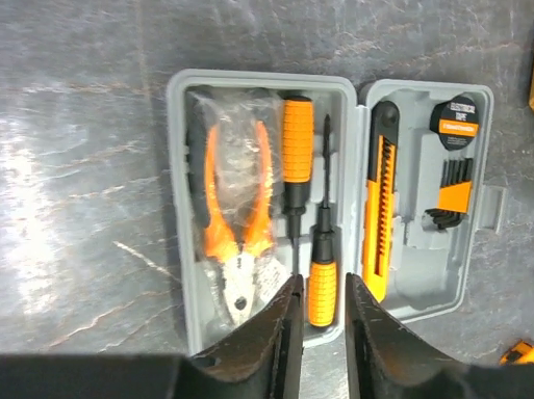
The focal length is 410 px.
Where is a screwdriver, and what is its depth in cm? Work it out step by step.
Position in the image: (298, 107)
Endpoints: (284, 185), (309, 185)
Size in the image = 309 − 284 = 25 px
True size ≈ 1.7 cm
Distance = focal length × true size ÷ size in the image = 410 × 1.7 ÷ 25 = 27.9 cm
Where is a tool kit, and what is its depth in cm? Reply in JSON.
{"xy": [305, 180], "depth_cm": 27.8}
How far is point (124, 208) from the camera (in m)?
0.253
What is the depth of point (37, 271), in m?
0.243
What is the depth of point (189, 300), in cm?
27.4
